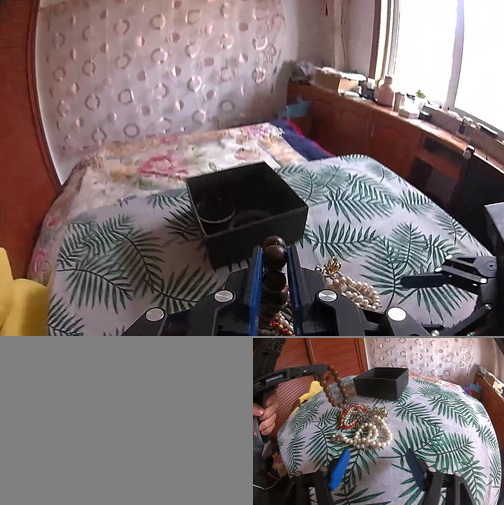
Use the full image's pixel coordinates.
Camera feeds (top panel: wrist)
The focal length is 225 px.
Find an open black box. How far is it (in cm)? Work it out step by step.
Location: (246, 211)
Opposite edges: (200, 225), (296, 193)
Span in the image = √((296 - 200)² + (225 - 193)²) = 101 px
Real span ≈ 13.9 cm
Distance = focal length · real span / span in the image = 225 · 13.9 / 101 = 31.0 cm
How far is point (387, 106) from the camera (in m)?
1.49
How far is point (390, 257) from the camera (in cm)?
28.0
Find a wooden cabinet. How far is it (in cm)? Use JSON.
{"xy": [384, 130], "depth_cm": 135.9}
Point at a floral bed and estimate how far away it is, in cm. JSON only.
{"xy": [165, 163], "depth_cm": 106.1}
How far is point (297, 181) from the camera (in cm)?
42.5
